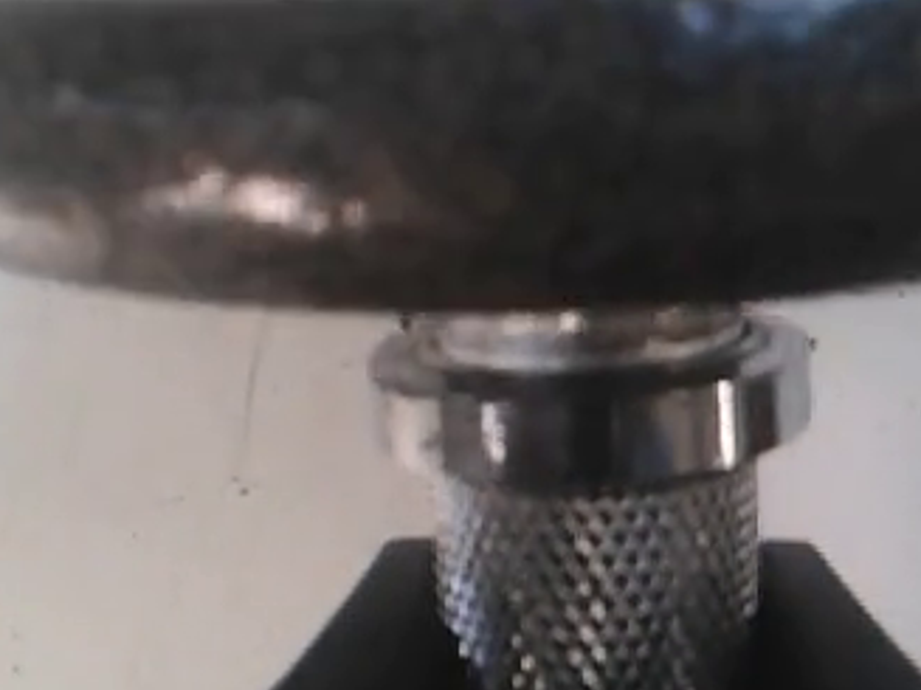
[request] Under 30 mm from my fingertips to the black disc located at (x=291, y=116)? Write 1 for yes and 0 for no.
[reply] 0
